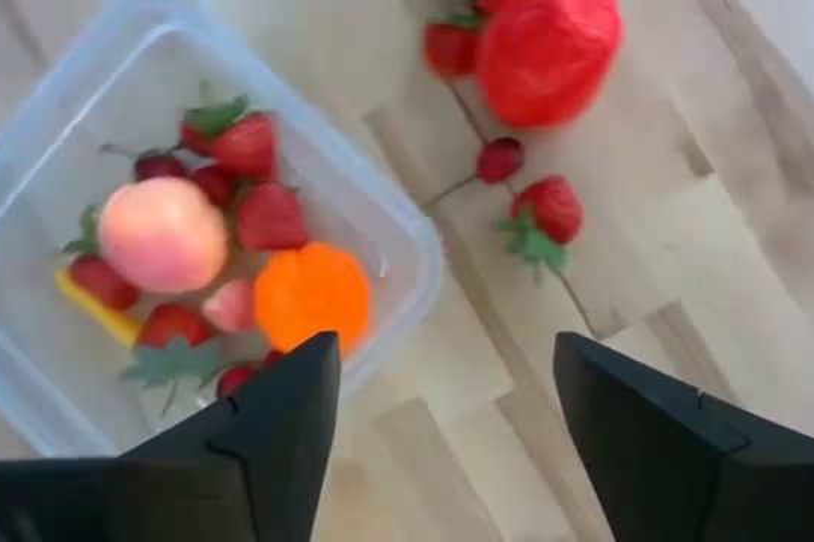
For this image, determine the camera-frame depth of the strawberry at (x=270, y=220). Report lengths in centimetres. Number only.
22.0
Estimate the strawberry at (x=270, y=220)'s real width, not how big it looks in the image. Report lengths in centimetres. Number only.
3.0
